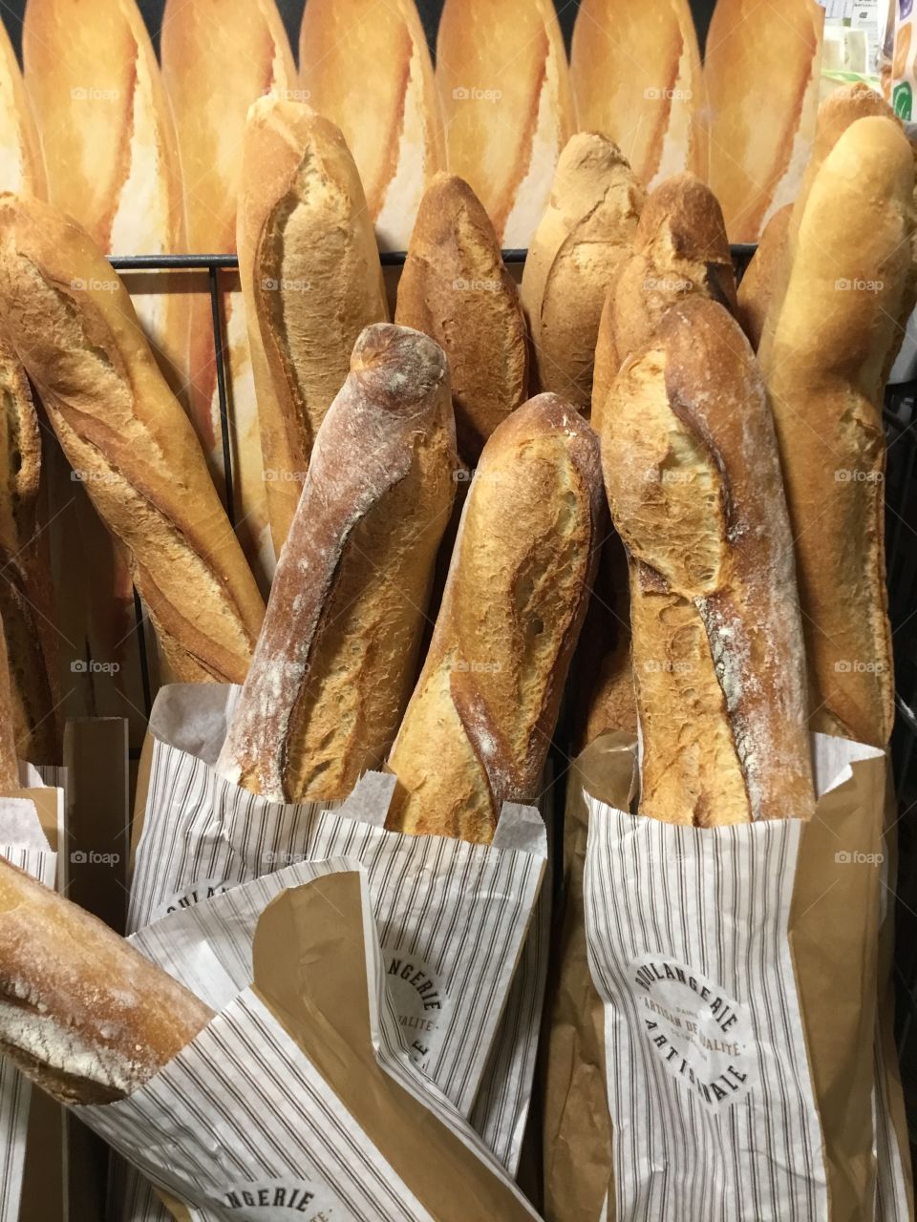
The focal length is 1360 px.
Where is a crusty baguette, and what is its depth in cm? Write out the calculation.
Position in the image: (708, 576)
Edges: (679, 305), (734, 821)
Apparent size = √((734 − 679)² + (821 − 305)²) = 519 px
Real size ≈ 23.0 cm
Depth = focal length × real size ÷ apparent size = 1360 × 23.0 ÷ 519 = 60.3 cm
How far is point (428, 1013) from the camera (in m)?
0.627
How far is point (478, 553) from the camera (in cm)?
62.5
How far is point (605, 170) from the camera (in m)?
0.671
